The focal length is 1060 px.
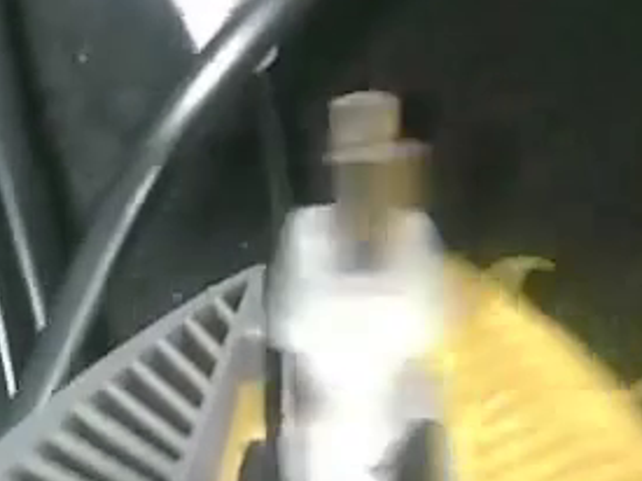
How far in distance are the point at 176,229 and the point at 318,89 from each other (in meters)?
0.024

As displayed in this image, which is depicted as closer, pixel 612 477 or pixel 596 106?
pixel 612 477

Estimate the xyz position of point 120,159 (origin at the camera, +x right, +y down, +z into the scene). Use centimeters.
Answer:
(-2.2, -0.9, 12.0)

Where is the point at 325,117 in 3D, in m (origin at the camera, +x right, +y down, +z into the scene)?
(0.000, -0.014, 0.117)

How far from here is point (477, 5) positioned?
0.111 meters

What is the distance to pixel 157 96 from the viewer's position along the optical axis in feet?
0.387

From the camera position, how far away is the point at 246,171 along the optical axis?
12.1cm

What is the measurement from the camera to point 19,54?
4.55 inches

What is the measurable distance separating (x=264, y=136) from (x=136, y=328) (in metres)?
0.029

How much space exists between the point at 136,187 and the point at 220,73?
0.051 ft

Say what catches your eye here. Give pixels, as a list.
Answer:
- small white two-prong plug (353, 379)

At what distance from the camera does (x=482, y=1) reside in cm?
11.1

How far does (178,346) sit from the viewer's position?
112 millimetres

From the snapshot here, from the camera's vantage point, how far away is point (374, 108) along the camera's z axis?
114 mm

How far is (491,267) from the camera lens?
0.123 metres
